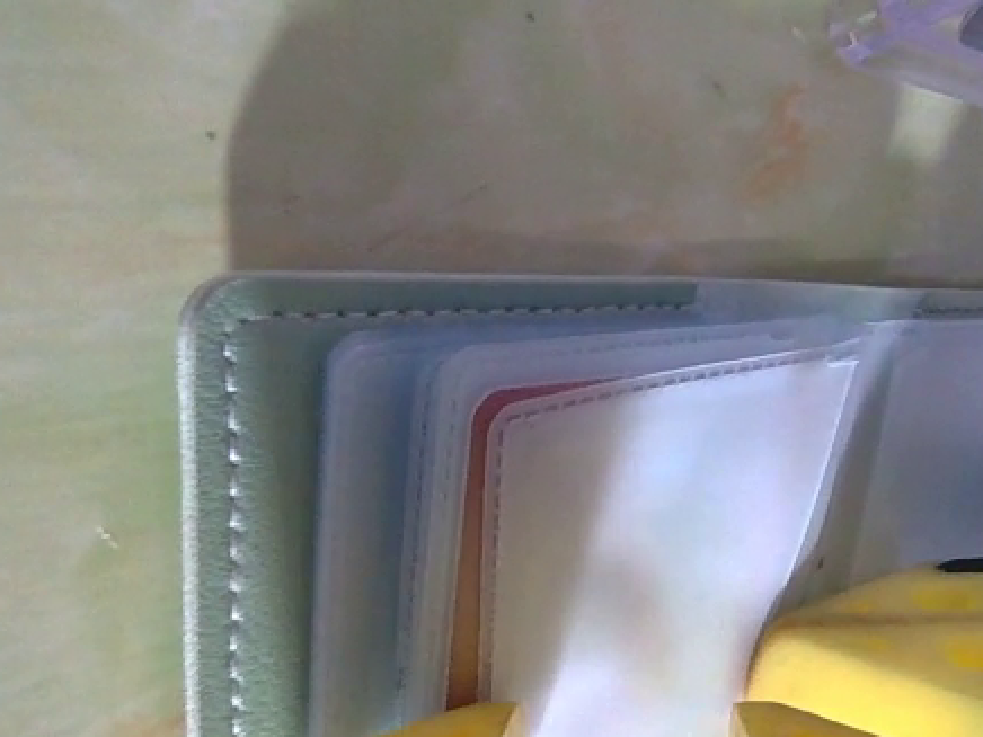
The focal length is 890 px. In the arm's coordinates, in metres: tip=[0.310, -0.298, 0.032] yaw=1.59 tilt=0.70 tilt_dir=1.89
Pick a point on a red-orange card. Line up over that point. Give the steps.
Red-orange card: at (474, 553)
Spot straight below the gripper: (585, 659)
Gap right in the picture ≈ -0.015 m
Gap up in the picture ≈ 0.019 m
Picture right, in the arm's axes = (cos(yaw), sin(yaw)) = (cos(1.59), sin(1.59)) = (-0.019, 1.000)
Picture up, in the arm's axes = (-sin(yaw), cos(yaw)) = (-1.000, -0.019)
Move = gap right × picture right + gap up × picture up = -0.015 × (-0.019, 1.000) + 0.019 × (-1.000, -0.019) = (-0.019, -0.015) m
Goal = tip + move = (0.310, -0.298) + (-0.019, -0.015) = (0.291, -0.313) m
Distance to move = √((-0.019)² + (-0.015)²) = 0.024 m
Lined up already (within 0.02 m)? 0.024 ≥ 0.02, so no
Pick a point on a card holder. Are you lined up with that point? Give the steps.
Card holder: at (251, 528)
Spot straight below the gripper: (585, 659)
Gap right in the picture ≈ -0.033 m
Gap up in the picture ≈ 0.025 m
Picture right, in the arm's axes = (cos(yaw), sin(yaw)) = (cos(1.59), sin(1.59)) = (-0.019, 1.000)
Picture up, in the arm's axes = (-sin(yaw), cos(yaw)) = (-1.000, -0.019)
Move = gap right × picture right + gap up × picture up = -0.033 × (-0.019, 1.000) + 0.025 × (-1.000, -0.019) = (-0.024, -0.033) m
Goal = tip + move = (0.310, -0.298) + (-0.024, -0.033) = (0.286, -0.331) m
Distance to move = √((-0.024)² + (-0.033)²) = 0.041 m
Lined up (within 0.02 m)? 0.041 ≥ 0.02, so no
